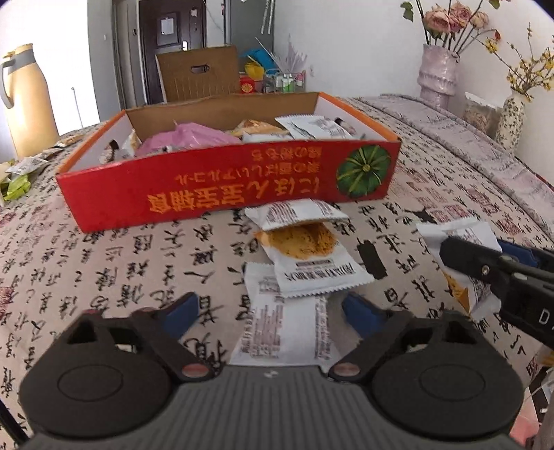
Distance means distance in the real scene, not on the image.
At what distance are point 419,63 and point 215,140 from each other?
97.6cm

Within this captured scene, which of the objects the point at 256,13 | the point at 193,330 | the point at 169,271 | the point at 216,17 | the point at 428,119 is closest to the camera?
the point at 193,330

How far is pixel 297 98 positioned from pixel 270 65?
2321 mm

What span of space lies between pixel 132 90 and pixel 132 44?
0.819m

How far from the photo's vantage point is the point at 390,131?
225mm

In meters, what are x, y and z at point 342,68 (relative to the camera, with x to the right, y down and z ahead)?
(0.419, -0.971, 1.282)

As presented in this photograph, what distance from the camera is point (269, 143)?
19.1 cm

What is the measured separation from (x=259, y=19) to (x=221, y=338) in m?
3.166

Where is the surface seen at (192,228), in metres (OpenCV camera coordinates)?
(-0.070, -0.003, 0.218)

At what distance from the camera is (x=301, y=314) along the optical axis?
0.460 feet

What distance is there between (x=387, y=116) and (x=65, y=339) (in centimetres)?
68.2

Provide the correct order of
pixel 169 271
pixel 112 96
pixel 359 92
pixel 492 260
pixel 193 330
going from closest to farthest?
pixel 492 260, pixel 193 330, pixel 169 271, pixel 359 92, pixel 112 96

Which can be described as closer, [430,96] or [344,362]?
[344,362]

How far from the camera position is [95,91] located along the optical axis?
73.61 inches

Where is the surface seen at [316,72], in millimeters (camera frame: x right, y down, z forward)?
(321, -1165, 1615)

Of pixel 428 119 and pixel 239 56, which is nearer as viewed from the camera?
pixel 428 119

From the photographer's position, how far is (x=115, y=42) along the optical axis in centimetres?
220.9

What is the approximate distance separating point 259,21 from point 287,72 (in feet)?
2.788

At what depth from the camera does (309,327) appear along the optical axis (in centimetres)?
13.5

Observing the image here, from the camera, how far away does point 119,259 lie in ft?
0.611

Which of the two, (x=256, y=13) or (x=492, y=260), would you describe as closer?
(x=492, y=260)

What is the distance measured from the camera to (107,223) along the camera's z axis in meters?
0.208

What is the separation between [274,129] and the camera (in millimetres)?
322
